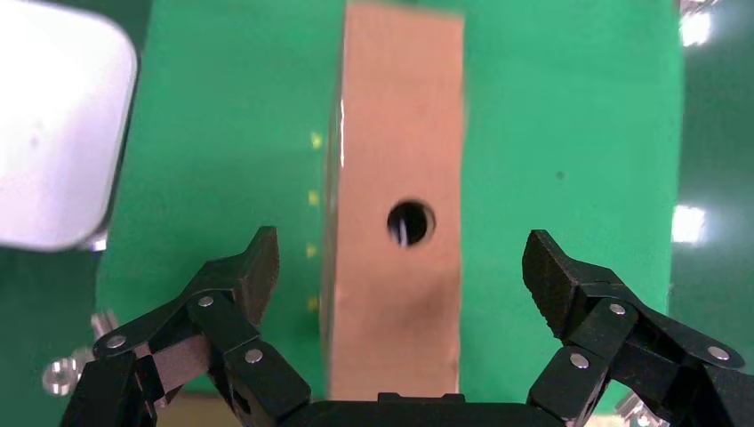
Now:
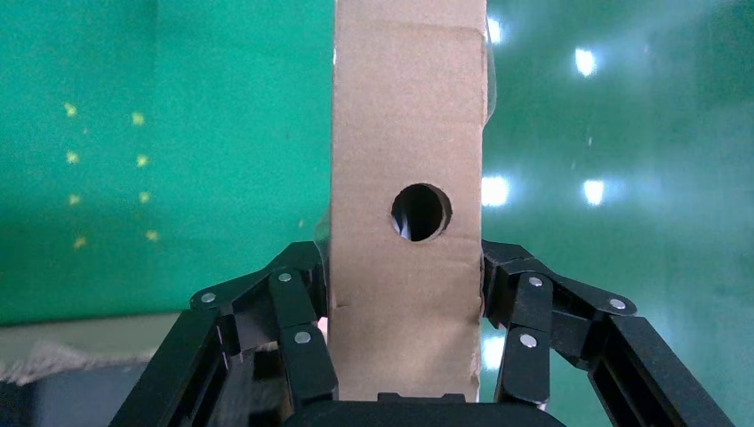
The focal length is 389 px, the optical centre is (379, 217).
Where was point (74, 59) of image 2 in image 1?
[319, 92]
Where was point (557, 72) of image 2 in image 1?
out of view
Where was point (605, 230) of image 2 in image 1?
out of view
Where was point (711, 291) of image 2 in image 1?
out of view
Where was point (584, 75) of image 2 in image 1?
out of view
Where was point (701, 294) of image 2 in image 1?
out of view
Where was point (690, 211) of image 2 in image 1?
out of view
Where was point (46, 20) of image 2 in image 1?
[298, 51]
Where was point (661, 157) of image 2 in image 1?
out of view
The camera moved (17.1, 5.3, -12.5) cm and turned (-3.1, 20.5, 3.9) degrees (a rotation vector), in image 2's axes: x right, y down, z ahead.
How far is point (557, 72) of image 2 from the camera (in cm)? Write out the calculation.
In image 1: out of view, so can't triangulate
Estimated depth: about 79.1 cm
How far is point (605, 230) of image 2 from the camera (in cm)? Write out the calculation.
In image 1: out of view, so can't triangulate
Estimated depth: about 81.7 cm
